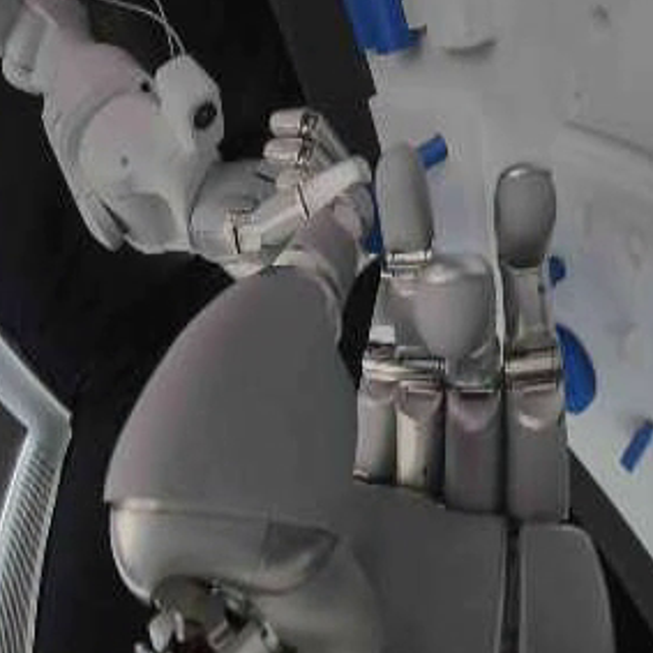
[request] Tell me the distance between the camera and the surface at (448, 194). Give it in m.
[reply] 0.243
[request] I'd like to know which is nearer the camera: the surface at (582, 439) or the surface at (557, 282).
[reply] surface at (557, 282)
[request] Which is at less depth: the surface at (598, 208) or the surface at (603, 134)?
[reply] surface at (603, 134)
